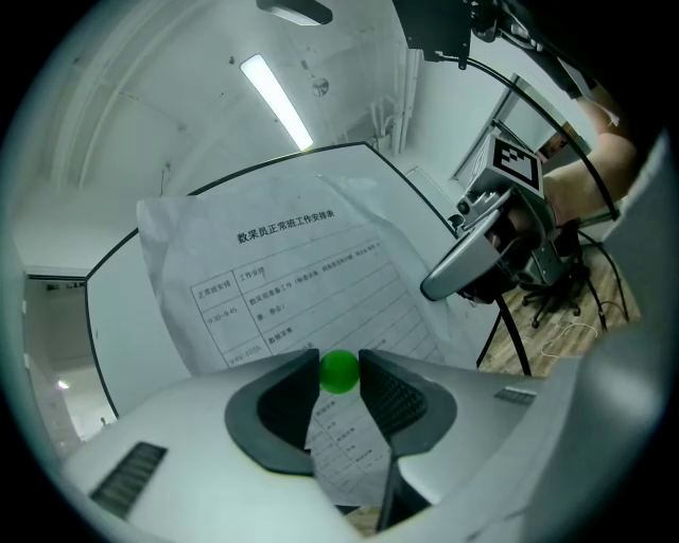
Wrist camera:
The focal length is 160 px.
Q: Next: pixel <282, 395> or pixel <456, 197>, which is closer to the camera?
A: pixel <282, 395>
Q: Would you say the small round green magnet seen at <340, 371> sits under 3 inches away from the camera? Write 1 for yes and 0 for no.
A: 0
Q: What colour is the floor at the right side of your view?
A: Light brown
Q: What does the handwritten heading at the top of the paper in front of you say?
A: It's printed, not handwritten: 数采员正常班工作安排表
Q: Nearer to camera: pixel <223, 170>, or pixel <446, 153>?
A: pixel <223, 170>
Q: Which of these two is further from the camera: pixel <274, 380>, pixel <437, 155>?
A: pixel <437, 155>
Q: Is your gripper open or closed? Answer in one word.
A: Open
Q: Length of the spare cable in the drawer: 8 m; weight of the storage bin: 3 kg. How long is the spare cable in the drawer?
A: 8 m
